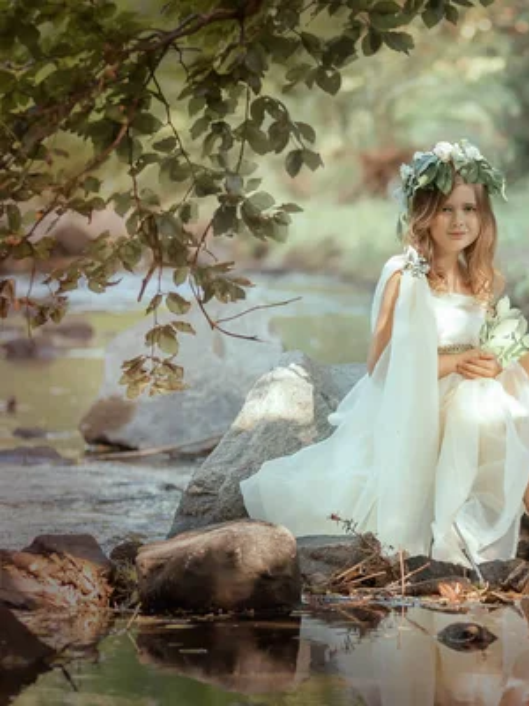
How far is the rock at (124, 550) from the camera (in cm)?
750.0
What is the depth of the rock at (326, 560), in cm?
740.6
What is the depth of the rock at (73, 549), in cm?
696.9
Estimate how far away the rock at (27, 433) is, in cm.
1211.7
